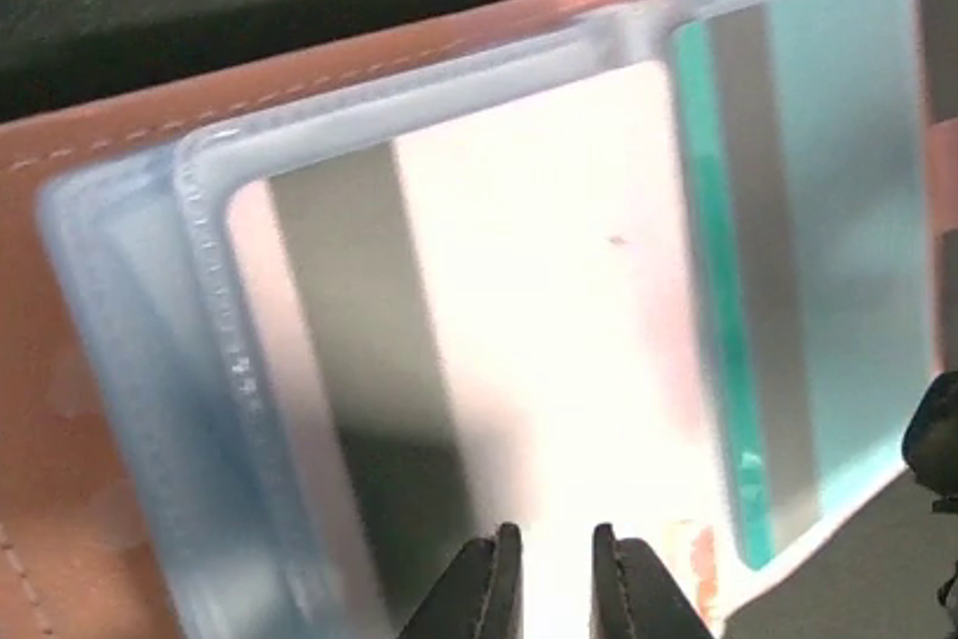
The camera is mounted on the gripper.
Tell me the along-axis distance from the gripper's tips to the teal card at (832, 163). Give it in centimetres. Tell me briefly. About 6.2 cm along the axis.
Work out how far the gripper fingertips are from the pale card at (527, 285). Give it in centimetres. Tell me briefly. Approximately 3.2 cm.
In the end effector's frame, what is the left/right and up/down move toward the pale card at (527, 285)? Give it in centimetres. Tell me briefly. It's 0.4 cm left and 2.5 cm up.
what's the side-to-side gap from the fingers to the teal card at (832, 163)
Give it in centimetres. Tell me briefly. Looks like 4.1 cm right.
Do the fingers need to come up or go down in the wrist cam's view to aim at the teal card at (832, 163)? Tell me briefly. Up.
